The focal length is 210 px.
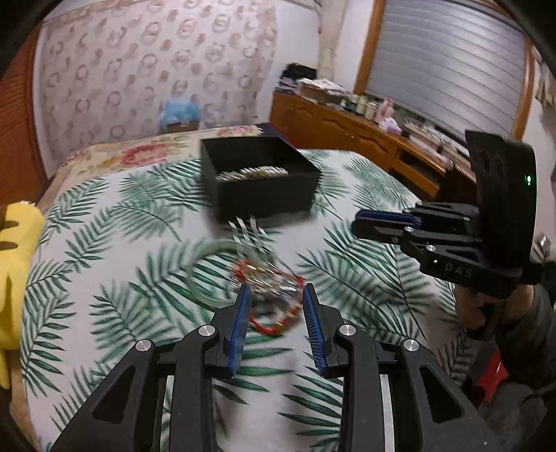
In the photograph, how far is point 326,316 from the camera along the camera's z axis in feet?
0.298

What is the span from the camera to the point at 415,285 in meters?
0.219

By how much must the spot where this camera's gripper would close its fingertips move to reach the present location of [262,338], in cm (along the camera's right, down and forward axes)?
(-1.2, 4.4, 2.3)

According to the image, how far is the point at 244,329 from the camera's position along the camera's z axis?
0.307 ft

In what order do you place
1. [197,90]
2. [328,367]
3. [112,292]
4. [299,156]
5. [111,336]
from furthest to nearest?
[197,90]
[299,156]
[112,292]
[111,336]
[328,367]

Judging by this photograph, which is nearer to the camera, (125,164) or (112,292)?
(112,292)

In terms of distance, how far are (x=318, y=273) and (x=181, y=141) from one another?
1.201 metres

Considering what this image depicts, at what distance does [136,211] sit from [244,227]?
14.2 cm

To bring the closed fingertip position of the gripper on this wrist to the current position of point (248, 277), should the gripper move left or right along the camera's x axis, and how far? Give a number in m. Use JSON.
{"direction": "left", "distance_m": 0.025}

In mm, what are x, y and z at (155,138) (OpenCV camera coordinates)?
(-756, -608, 1066)

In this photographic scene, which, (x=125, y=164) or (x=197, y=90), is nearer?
(x=125, y=164)

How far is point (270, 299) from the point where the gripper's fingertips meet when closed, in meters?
0.051

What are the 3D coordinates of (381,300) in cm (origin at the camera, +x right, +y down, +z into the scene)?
(10.7, 6.6, 19.6)

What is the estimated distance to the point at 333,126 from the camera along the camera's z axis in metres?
1.484

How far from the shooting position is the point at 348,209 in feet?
0.999

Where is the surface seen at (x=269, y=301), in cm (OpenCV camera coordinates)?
(-0.8, 5.6, 17.8)

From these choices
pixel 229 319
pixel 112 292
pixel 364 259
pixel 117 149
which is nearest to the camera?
pixel 229 319

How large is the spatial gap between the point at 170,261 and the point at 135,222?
0.081 m

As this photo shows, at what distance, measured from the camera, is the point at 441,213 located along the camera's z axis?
0.512 ft

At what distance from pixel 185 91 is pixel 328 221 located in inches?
80.13

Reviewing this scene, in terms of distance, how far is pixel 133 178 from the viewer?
27.1 centimetres

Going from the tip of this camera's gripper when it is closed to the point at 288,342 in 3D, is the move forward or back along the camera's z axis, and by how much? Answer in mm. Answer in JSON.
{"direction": "forward", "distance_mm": 24}

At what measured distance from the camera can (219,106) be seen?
1.769 metres

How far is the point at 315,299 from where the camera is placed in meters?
0.104

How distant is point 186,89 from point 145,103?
0.405 m

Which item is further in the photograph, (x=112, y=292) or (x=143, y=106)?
(x=143, y=106)

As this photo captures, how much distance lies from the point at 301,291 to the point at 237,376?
0.290 ft
